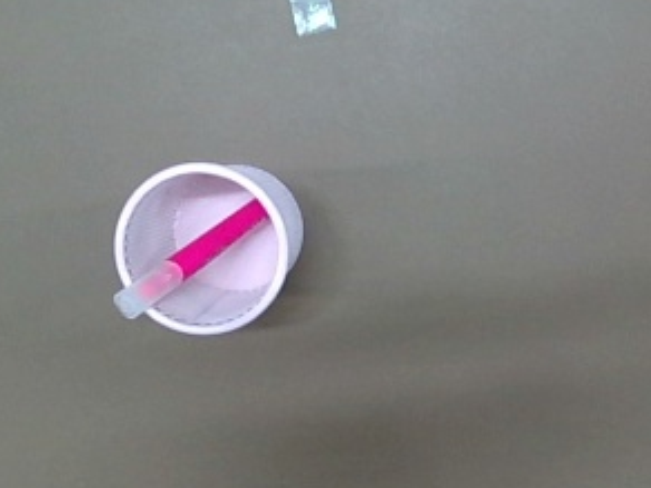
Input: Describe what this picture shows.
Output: A bright pink marker with a clear, pale cap rests in a round white mesh holder on a plain grey-brown surface, with a small shiny patch near the top edge.
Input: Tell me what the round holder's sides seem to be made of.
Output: Mesh, probably metal
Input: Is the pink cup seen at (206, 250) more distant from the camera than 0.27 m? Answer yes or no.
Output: Yes.
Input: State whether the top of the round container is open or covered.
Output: The top of the container is open.
